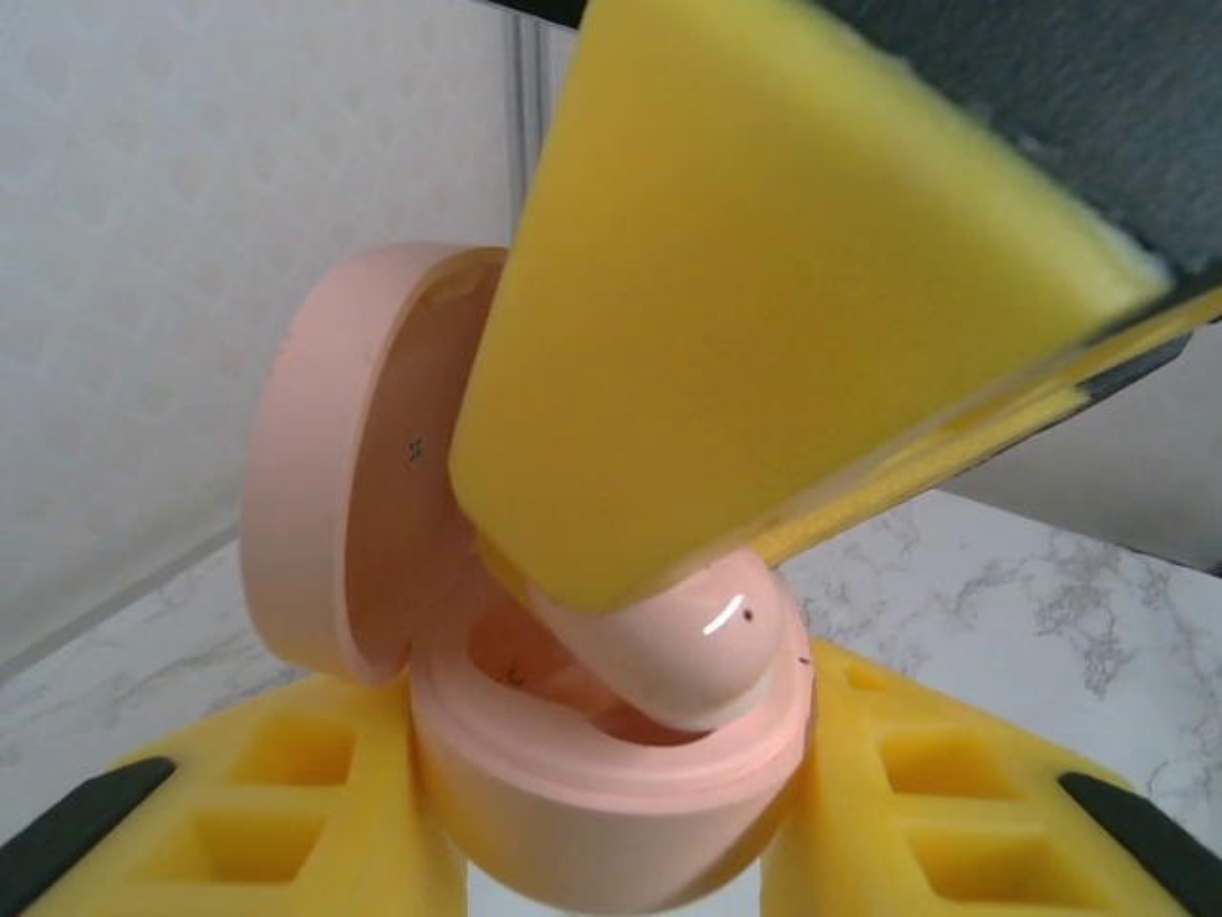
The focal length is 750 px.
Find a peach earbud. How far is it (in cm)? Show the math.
Pixel: (684, 654)
Edge pixels: (586, 664), (784, 628)
Size in the image = √((784 − 586)² + (664 − 628)²) = 201 px
Real size ≈ 1.5 cm
Distance from the camera = focal length × real size / size in the image = 750 × 1.5 / 201 = 5.6 cm
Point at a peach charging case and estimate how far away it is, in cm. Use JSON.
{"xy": [600, 810], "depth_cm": 5.5}
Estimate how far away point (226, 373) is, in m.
0.584
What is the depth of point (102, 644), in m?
0.500
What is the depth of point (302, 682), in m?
0.072
